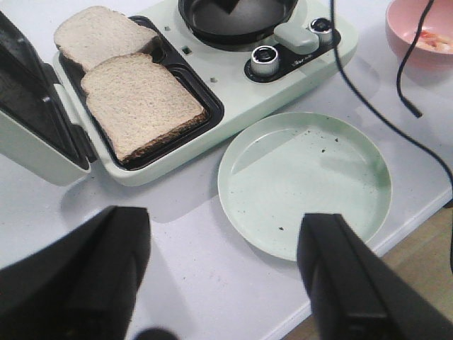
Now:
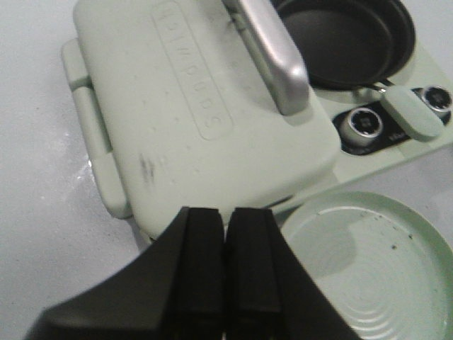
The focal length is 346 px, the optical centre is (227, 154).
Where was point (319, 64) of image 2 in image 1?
[230, 30]
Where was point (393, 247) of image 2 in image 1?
[323, 151]
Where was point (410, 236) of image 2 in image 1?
[336, 140]
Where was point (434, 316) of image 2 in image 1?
[367, 192]
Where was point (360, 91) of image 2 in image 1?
[265, 40]
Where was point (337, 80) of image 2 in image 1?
[243, 35]
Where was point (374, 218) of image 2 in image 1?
[304, 134]
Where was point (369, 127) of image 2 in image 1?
[269, 58]
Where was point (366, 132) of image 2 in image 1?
[266, 62]
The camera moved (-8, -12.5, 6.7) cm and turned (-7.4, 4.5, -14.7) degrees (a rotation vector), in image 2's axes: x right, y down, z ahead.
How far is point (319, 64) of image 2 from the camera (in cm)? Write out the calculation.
Same point in image 1: (230, 30)
Lens distortion: small
Corrected for the turn = (230, 30) rotated by (7.4, -4.5, 14.7) degrees = (242, -21)
Disparity in y = -21 - 64 = -85 px
Pixels from centre = -21 - 154 = -175 px
Depth = (focal length · move down - pixels from centre · move ahead) / disparity = (346 · (-12.5) - (-175) · 6.7) / (-85) = (-4325 - (-1172.5)) / (-85) = -3152.5 / (-85) = 37.1 cm
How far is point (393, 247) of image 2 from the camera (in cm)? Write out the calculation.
Same point in image 1: (323, 151)
Lens distortion: small
Corrected for the turn = (323, 151) rotated by (7.4, -4.5, 14.7) degrees = (298, 128)
Disparity in y = 128 - 247 = -119 px
Pixels from centre = 128 - 154 = -26 px
Depth = (focal length · move down - pixels from centre · move ahead) / disparity = (346 · (-12.5) - (-26) · 6.7) / (-119) = (-4325 - (-174.2)) / (-119) = -4150.8 / (-119) = 34.9 cm
